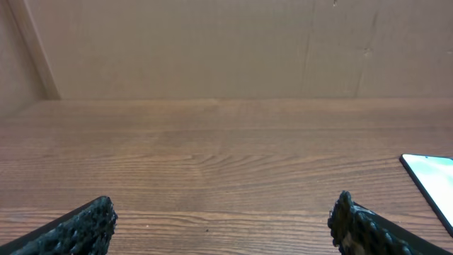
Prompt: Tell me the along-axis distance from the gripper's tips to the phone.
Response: 21.3 cm

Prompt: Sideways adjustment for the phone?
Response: 30.9 cm to the right

